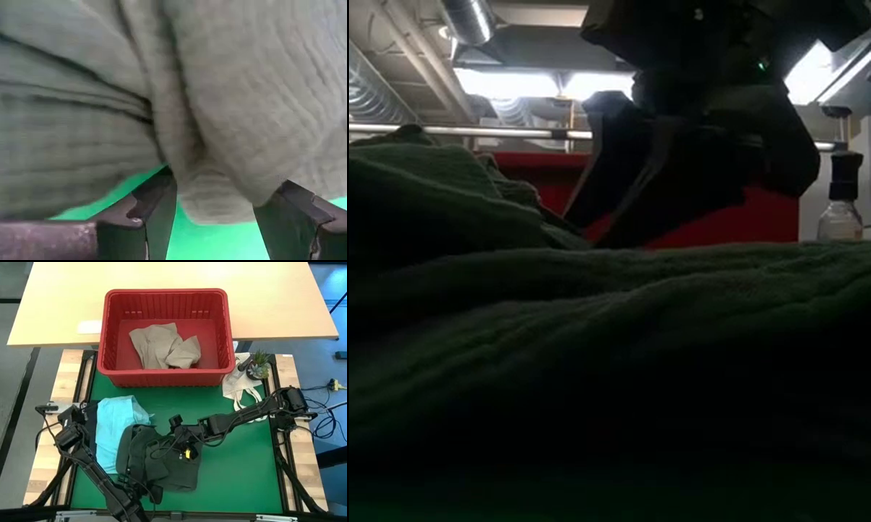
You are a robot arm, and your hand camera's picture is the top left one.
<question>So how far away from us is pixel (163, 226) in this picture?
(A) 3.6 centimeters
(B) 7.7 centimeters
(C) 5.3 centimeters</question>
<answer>B</answer>
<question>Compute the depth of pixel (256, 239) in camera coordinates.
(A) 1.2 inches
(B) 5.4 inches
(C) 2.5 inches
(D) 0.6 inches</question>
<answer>B</answer>
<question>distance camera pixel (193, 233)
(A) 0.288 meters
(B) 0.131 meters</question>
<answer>B</answer>
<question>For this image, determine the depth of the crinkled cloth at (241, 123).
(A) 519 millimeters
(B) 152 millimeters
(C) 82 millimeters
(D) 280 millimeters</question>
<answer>C</answer>
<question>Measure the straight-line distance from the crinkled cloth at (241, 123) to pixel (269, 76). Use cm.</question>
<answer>2.0 centimeters</answer>
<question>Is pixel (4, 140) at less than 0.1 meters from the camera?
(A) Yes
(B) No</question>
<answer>A</answer>
